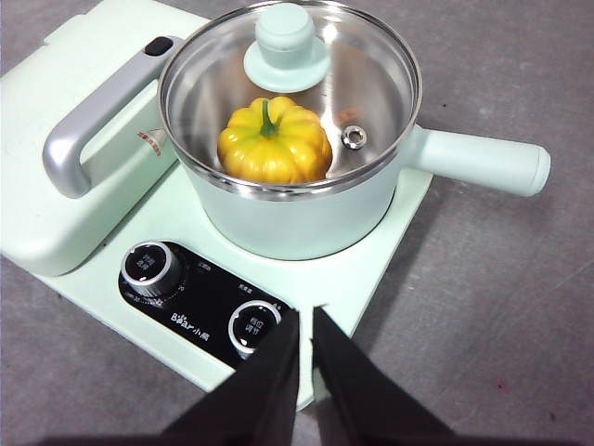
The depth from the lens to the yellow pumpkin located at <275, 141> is 0.280 m.
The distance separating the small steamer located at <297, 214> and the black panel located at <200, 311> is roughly 0.098 m.
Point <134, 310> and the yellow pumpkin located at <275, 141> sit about 0.146 m from each other.
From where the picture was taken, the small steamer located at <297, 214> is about 0.236 m away.
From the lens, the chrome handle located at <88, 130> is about 0.268 m away.
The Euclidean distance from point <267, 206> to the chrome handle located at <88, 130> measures 0.133 m.
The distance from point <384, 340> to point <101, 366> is 0.213 m.
